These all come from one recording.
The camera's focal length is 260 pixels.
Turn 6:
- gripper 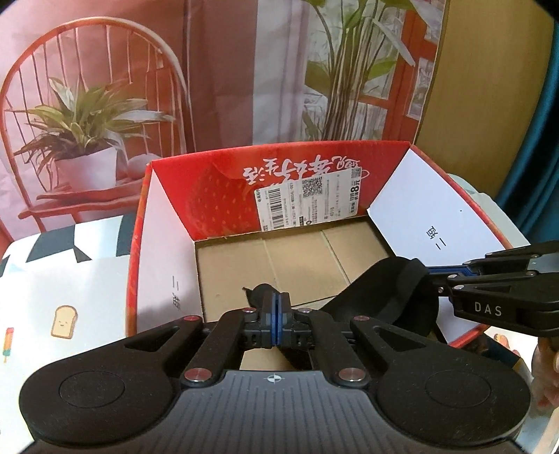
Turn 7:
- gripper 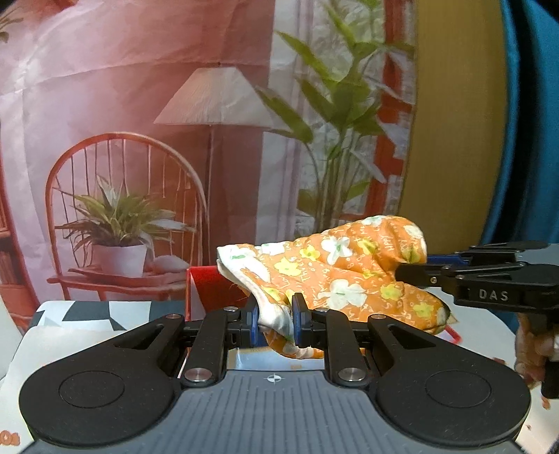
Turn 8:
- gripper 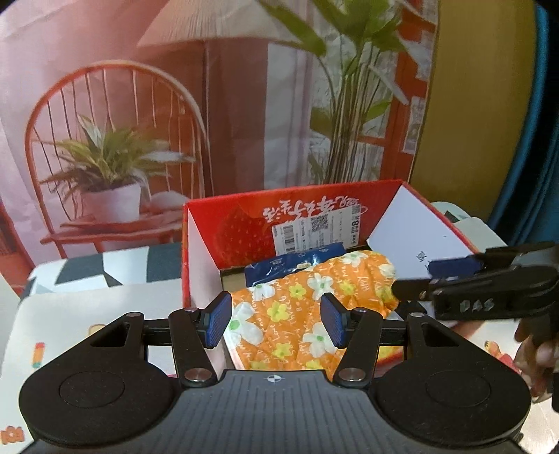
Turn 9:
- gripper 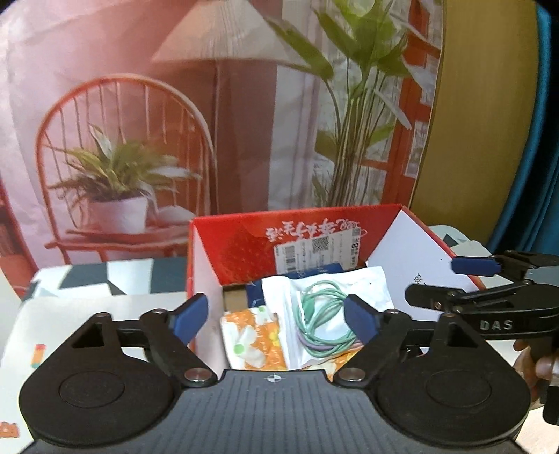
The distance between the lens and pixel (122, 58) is 0.309 meters.
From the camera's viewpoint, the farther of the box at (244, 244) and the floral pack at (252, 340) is the box.
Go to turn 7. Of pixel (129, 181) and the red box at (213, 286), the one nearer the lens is the red box at (213, 286).
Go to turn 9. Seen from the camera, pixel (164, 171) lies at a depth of 0.455 meters.
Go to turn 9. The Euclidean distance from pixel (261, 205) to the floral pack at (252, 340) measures 0.349 meters.
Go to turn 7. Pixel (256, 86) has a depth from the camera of 0.455 meters.
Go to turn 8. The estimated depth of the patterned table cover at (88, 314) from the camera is 0.287 meters.
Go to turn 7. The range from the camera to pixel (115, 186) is 0.459 meters.
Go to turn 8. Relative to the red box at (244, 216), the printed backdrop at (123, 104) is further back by 0.046 meters.
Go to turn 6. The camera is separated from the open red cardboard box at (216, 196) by 0.258 meters.
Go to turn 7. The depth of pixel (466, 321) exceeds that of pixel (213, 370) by 0.356 meters.
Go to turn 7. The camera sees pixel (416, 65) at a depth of 0.490 meters.
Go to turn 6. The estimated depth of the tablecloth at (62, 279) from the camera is 0.257 meters.
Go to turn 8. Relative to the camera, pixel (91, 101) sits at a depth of 0.324 meters.
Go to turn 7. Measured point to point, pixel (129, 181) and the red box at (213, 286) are 0.296 meters apart.
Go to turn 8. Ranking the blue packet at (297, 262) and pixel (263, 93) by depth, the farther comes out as pixel (263, 93).
